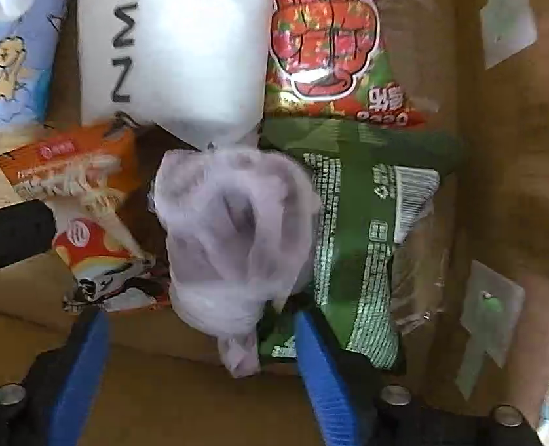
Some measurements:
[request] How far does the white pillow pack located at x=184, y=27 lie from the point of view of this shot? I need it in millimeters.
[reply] 130 mm.
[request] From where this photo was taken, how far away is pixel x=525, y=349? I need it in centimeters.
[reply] 11.4 cm.
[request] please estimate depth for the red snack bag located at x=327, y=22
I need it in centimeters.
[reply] 15.2 cm.
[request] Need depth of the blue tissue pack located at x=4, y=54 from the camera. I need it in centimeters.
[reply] 17.2 cm.
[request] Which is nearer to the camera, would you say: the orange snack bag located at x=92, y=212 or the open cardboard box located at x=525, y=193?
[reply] The open cardboard box.
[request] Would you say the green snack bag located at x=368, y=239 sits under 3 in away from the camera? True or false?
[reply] False.
